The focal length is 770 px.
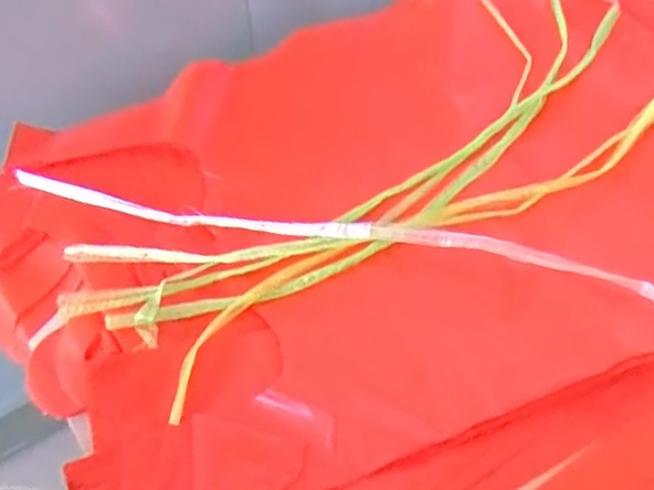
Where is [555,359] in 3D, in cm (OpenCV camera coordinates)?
(13.8, 6.9, 45.9)

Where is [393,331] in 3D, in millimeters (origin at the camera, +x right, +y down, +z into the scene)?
(41, 53, 468)

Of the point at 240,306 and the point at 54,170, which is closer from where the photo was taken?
the point at 240,306

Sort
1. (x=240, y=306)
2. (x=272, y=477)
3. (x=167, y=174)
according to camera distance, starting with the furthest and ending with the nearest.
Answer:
(x=167, y=174), (x=240, y=306), (x=272, y=477)

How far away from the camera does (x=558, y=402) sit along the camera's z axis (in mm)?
449

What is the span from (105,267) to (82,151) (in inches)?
4.69

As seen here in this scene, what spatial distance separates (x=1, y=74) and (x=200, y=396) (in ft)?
1.32

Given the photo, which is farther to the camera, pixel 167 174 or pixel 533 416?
pixel 167 174

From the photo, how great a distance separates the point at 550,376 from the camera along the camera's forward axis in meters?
0.46

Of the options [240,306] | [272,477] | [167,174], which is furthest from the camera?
[167,174]

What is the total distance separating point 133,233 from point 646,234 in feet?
1.12

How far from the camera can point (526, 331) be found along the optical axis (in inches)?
18.34

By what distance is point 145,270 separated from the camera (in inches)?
19.35

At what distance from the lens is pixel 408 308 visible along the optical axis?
18.67 inches

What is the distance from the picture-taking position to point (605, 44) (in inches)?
24.29

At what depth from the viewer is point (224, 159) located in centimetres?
54.7

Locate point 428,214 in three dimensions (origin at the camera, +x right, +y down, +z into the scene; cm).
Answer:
(6.7, -2.0, 50.7)

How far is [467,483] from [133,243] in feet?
0.83

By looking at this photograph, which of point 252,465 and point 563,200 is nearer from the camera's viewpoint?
point 252,465

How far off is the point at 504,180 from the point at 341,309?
0.501 feet

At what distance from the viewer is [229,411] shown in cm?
44.0

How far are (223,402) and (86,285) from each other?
0.422 feet

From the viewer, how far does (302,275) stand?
492 mm
